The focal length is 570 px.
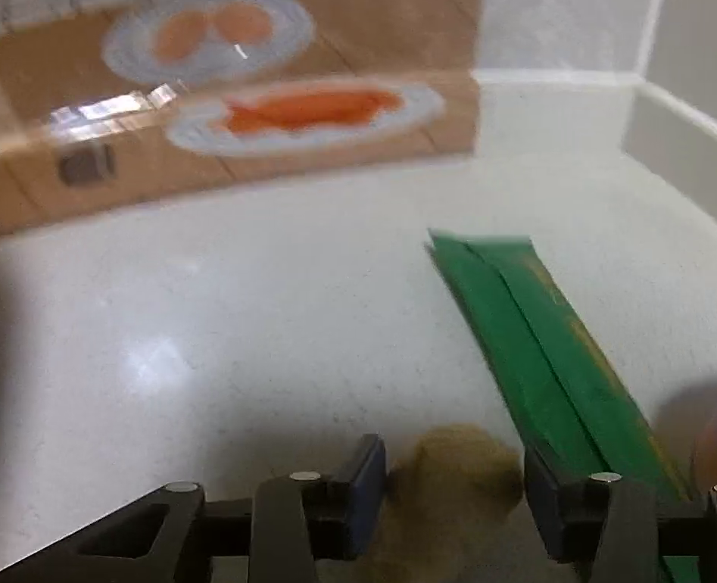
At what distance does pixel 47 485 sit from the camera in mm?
172

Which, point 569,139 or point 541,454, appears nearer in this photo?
point 541,454

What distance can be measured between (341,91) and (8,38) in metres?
0.20

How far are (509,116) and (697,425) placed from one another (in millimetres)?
244

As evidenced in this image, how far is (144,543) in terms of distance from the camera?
7.9cm

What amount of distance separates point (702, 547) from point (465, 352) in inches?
5.97

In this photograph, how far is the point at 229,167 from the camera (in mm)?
321

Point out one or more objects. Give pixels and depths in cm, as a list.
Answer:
- speckled white counter (185, 346): 22.7 cm

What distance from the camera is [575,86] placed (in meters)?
0.36

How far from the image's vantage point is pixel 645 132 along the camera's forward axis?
14.54 inches

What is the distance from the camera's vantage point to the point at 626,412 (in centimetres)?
18.0

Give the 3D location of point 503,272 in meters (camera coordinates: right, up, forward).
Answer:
(0.065, 0.009, 0.249)

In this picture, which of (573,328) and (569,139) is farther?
(569,139)

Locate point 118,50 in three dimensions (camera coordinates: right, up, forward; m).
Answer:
(-0.137, 0.131, 0.272)

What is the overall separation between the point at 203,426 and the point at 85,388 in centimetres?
5.7

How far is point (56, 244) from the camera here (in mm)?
286

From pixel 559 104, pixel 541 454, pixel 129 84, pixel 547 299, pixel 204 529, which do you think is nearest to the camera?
pixel 204 529

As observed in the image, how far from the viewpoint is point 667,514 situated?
81mm
